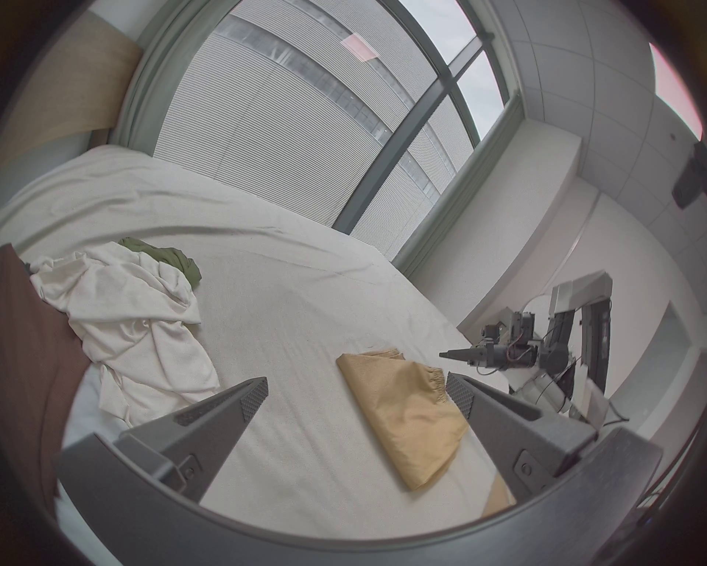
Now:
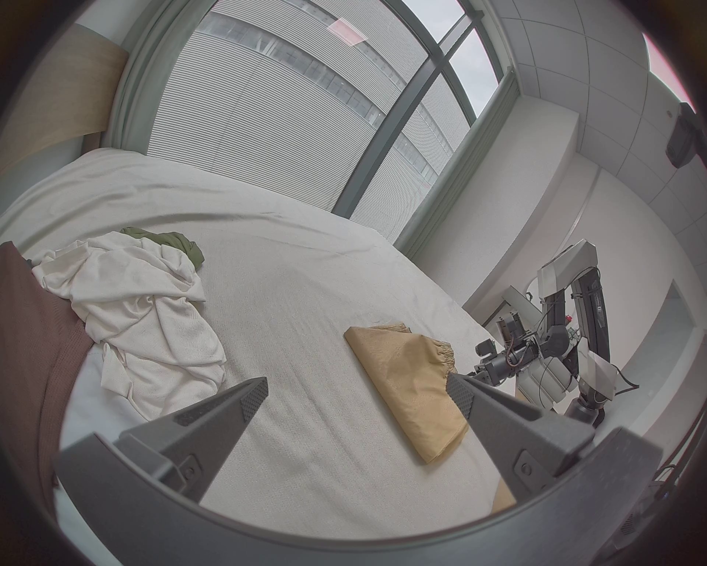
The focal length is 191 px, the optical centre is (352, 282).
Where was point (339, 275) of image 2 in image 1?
[335, 296]
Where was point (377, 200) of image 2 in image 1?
[378, 217]
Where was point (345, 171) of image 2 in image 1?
[348, 186]
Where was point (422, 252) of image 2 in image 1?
[421, 270]
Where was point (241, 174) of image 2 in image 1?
[244, 184]
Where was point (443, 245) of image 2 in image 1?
[442, 263]
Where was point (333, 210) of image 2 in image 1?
[333, 225]
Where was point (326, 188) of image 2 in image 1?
[328, 202]
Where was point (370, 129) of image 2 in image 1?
[376, 145]
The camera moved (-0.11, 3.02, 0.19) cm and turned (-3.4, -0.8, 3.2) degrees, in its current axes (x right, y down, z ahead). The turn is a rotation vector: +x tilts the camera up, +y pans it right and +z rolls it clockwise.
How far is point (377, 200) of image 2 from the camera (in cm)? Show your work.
In image 1: (378, 217)
Lens distortion: small
With the camera's turn undone = (378, 217) rotated by (3.4, 0.8, -3.2) degrees = (377, 202)
Parallax in y = 202 - 200 = 2 px, too small to triangulate
Depth ~ 152.4 cm
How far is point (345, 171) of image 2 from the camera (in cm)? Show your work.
In image 1: (348, 186)
Lens distortion: too large to triangulate
Depth ~ 131.3 cm
